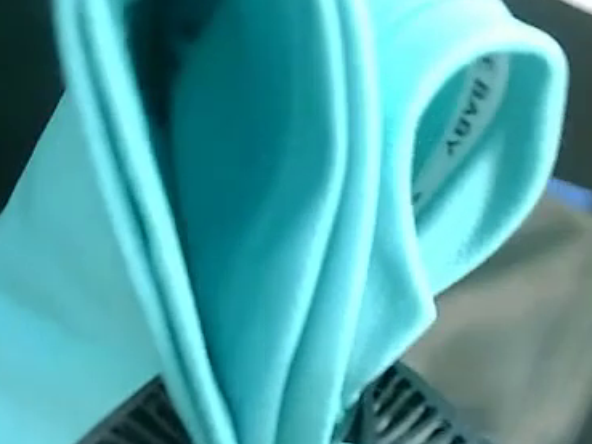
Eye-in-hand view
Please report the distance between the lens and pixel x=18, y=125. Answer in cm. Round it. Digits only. 31
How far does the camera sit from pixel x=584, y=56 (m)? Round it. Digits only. 0.40
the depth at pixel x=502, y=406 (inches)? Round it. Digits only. 13
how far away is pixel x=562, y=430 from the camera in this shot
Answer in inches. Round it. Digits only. 13
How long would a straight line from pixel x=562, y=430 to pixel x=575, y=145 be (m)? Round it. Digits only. 0.15
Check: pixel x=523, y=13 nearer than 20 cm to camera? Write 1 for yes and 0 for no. 0
